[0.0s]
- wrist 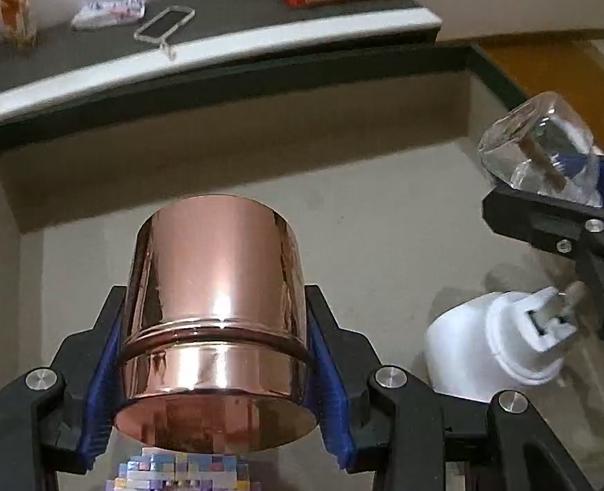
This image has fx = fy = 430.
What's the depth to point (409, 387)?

7.6 centimetres

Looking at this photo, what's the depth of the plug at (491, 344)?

12.9 centimetres

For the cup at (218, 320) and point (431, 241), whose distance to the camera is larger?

point (431, 241)

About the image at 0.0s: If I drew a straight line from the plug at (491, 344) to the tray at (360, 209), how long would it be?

10.6 centimetres

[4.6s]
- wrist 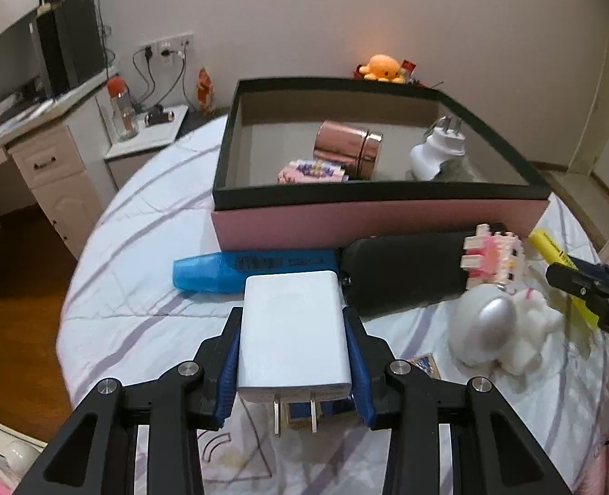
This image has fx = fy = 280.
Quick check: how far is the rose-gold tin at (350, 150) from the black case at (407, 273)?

10.8 centimetres

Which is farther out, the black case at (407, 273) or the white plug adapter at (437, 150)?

the white plug adapter

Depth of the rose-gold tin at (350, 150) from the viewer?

20.9 centimetres

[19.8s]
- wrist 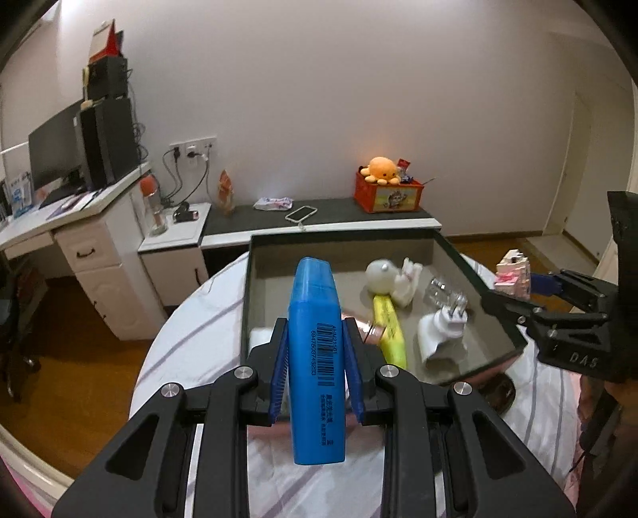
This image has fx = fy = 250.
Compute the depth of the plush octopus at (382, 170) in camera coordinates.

109.5 centimetres

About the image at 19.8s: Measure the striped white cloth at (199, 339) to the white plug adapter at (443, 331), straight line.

25.4 centimetres

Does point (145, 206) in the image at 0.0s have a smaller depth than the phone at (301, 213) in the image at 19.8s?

yes

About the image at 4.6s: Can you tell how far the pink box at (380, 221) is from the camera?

16.9 centimetres

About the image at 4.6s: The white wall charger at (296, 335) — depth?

9.2 centimetres

